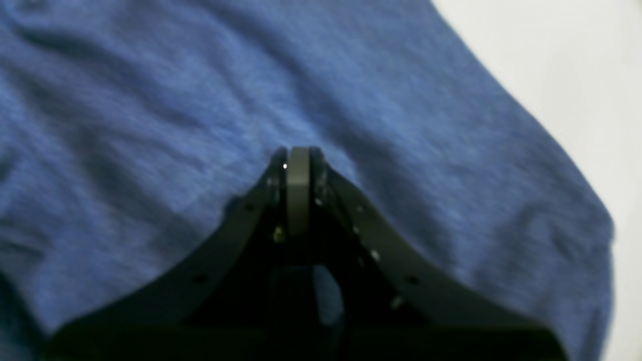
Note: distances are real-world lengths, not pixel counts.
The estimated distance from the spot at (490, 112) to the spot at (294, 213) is 113 mm.
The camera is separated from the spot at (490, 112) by 137 mm.
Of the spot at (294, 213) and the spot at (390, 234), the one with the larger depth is the spot at (294, 213).
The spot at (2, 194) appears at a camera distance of 106 mm.
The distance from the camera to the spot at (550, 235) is 133 mm.
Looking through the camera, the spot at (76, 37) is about 121 mm away.
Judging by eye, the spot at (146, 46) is 125 mm from the camera.
